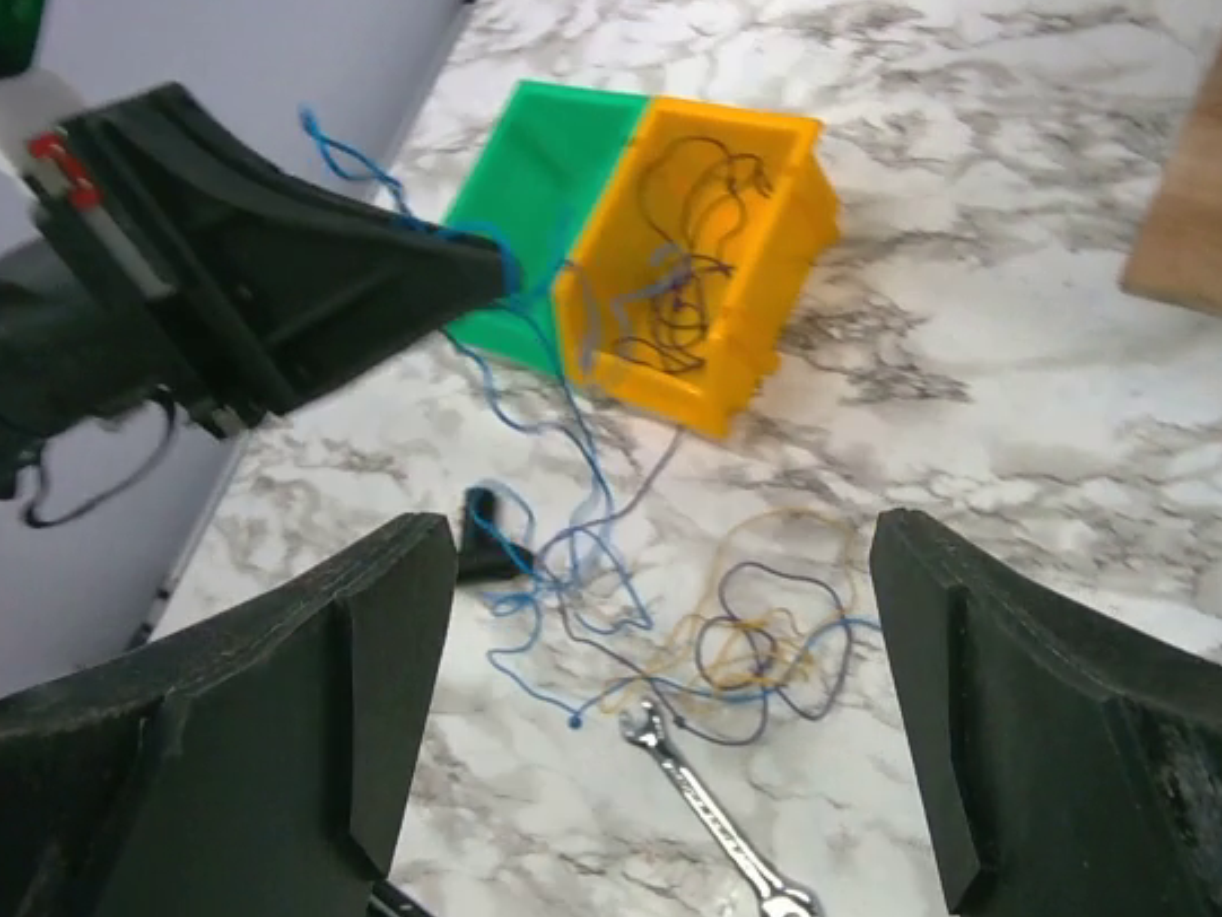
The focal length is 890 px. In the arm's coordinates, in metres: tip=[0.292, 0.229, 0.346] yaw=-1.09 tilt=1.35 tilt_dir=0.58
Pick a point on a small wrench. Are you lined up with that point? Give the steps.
Small wrench: pixel (784, 902)
Where the gripper would land if lowered vertically: (984, 730)
Gap right in the picture ≈ -0.104 m
Gap up in the picture ≈ -0.072 m
Picture right, in the arm's axes = (cos(yaw), sin(yaw)) = (cos(-1.09), sin(-1.09)) = (0.462, -0.887)
Picture up, in the arm's axes = (-sin(yaw), cos(yaw)) = (0.887, 0.462)
Move = gap right * picture right + gap up * picture up = -0.104 * (0.462, -0.887) + (-0.072) * (0.887, 0.462) = (-0.112, 0.059) m
Target = tip + move = (0.292, 0.229) + (-0.112, 0.059) = (0.180, 0.288) m
Distance to move = sqrt((-0.112)^2 + 0.059^2) = 0.127 m
Lined up (within 0.02 m)? 0.127 >= 0.02, so no
